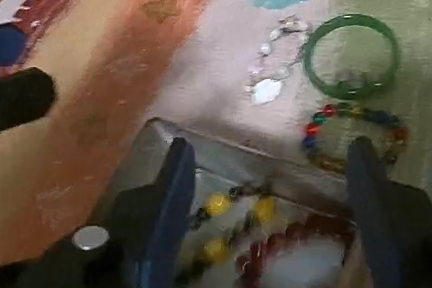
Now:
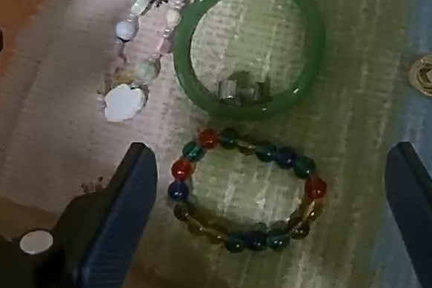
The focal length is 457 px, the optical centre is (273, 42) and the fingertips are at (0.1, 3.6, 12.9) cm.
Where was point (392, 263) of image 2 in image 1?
out of view
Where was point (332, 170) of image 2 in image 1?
[409, 124]
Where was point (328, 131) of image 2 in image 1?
[405, 102]
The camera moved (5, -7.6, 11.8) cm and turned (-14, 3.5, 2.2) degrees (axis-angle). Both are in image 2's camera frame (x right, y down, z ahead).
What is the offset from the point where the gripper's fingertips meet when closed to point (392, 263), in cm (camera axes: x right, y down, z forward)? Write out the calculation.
In image 1: out of view, so can't triangulate
Estimated depth ≈ 16.4 cm
Right of the camera ≈ 4.8 cm
Down from the camera ≈ 8.9 cm
From the fingertips = (right, down, depth) - fingertips = (4.8, 8.9, 16.4) - (0.1, 3.6, 12.9) = (4.7, 5.3, 3.5) cm
Between the fingers? no
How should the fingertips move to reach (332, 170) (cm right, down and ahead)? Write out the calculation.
In image 1: (409, 124)
Lens distortion: small
Corrected for the turn = (409, 124) rotated by (14, -3.5, -2.2) degrees = (378, 6)
Shift in y = 6 - 170 = -164 px
Pixels from centre = 6 - 42 = -36 px
Depth = (focal length × move down - pixels from centre × move ahead) / shift = (457 × (-7.6) - (-36) × 11.8) / (-164) = (-3473.2 - (-424.8)) / (-164) = -3048.4 / (-164) = 18.6 cm
Right of the camera ≈ 2.5 cm
Down from the camera ≈ 5.4 cm
From the fingertips = (right, down, depth) - fingertips = (2.5, 5.4, 18.6) - (0.1, 3.6, 12.9) = (2.4, 1.8, 5.7) cm
Between the fingers? no
